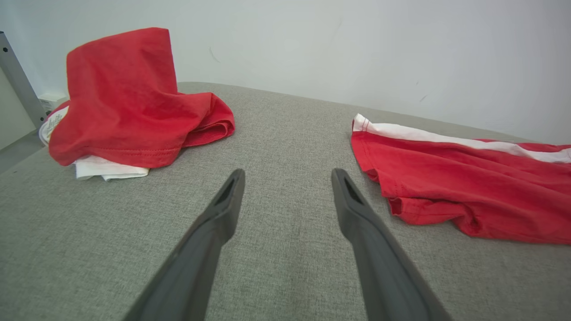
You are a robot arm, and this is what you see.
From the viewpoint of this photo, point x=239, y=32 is 504 millimetres away.
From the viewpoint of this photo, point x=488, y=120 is 528 millimetres away.
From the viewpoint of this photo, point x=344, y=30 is 472 millimetres away.
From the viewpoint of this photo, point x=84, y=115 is 185 millimetres away.
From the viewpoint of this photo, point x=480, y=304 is 134 millimetres away.
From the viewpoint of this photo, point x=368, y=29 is 464 millimetres away.
